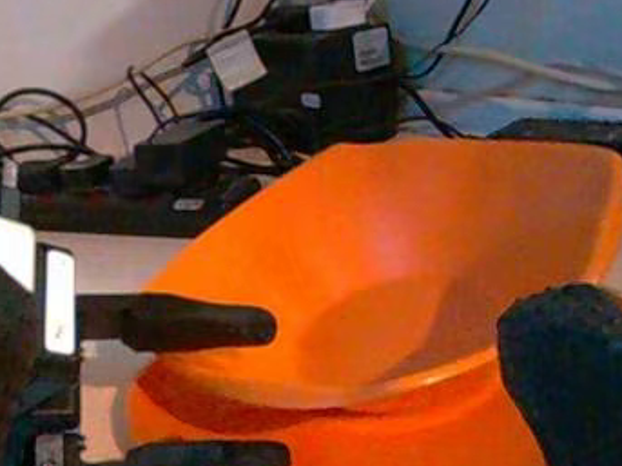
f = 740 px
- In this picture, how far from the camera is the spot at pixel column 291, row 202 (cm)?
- 38 cm.
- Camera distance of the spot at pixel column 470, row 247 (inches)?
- 14 in.
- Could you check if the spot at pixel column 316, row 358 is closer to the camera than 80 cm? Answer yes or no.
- Yes.
